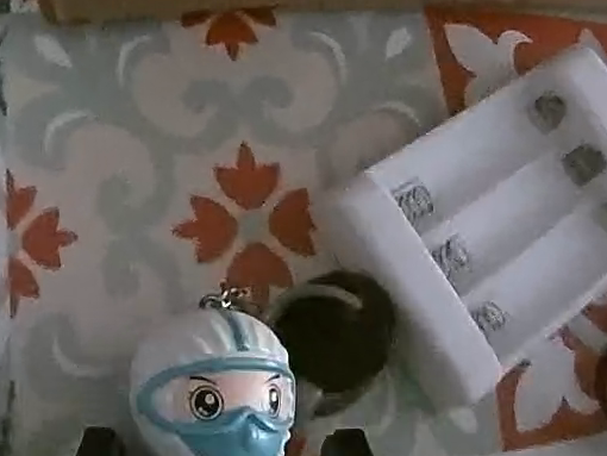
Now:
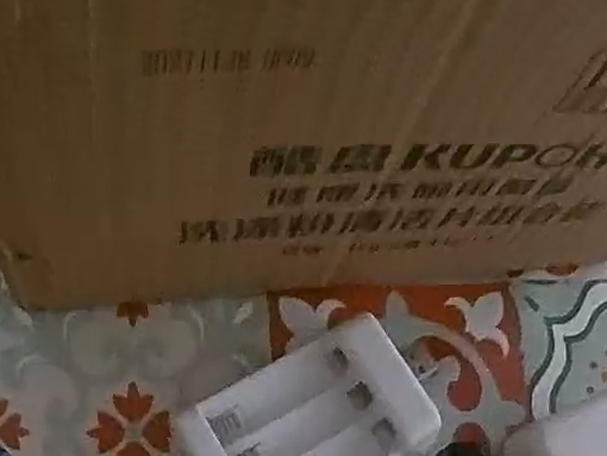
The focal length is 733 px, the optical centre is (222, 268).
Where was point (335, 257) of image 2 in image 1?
out of view
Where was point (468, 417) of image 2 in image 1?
out of view
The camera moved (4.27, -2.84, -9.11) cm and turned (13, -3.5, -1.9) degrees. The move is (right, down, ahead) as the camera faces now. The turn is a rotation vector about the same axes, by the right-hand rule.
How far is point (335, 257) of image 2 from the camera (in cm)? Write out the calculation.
Same point in image 1: out of view, so can't triangulate
Depth ≈ 22.5 cm
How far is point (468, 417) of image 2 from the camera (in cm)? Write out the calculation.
Same point in image 1: out of view, so can't triangulate
Depth ≈ 23.9 cm
